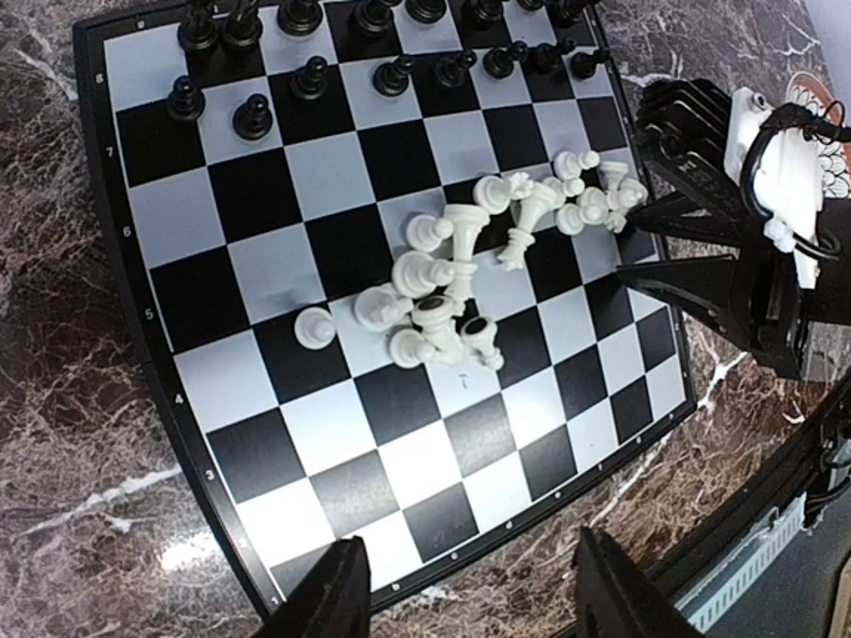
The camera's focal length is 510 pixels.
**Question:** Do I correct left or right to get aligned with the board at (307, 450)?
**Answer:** Left for the board at (307, 450).

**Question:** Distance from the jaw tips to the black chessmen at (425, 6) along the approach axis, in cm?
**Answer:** Something like 17.9cm.

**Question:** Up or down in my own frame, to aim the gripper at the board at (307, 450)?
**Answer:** For pointing at the board at (307, 450), the required vertical shift in the gripper's frame is down.

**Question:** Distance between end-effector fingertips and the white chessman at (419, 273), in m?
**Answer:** Roughly 0.119m.

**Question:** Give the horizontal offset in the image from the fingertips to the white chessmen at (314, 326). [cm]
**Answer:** Close to 5.5cm to the left.

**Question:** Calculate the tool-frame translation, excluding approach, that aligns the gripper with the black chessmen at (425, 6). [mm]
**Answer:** Move the gripper 20mm to the left and 121mm up.

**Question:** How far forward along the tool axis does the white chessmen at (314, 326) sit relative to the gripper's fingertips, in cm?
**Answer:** Still 9.3cm.

